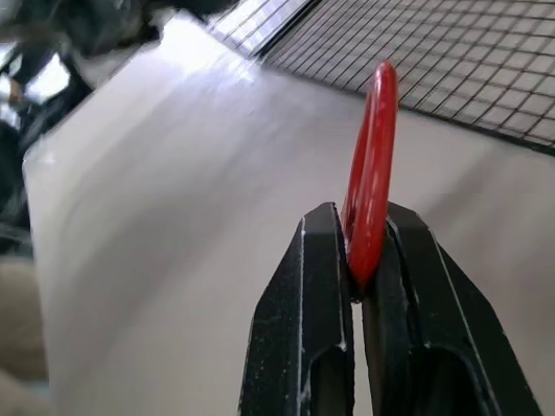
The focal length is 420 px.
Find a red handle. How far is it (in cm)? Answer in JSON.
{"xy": [367, 202], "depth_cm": 6.7}
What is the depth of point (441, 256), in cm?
7.0
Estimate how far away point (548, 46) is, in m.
0.199
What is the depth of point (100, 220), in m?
0.339
